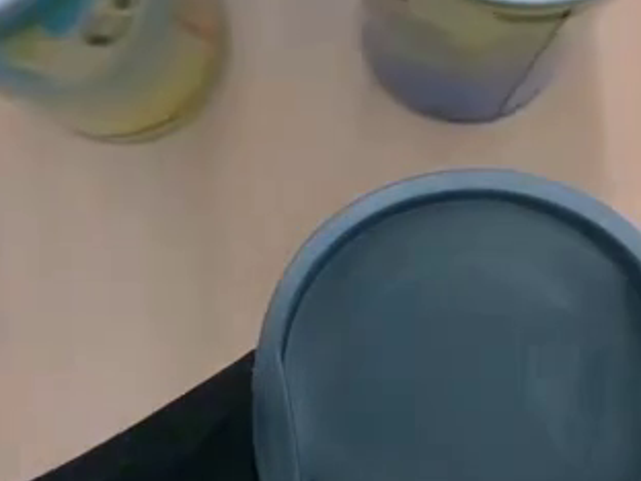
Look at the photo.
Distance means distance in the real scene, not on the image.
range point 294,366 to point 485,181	3.8 cm
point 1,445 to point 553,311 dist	23.5 cm
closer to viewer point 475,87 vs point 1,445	point 475,87
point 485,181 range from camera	9.3 cm
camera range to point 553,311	9.6 cm
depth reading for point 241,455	8.4 cm
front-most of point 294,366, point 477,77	point 294,366
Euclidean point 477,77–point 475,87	1.2 cm
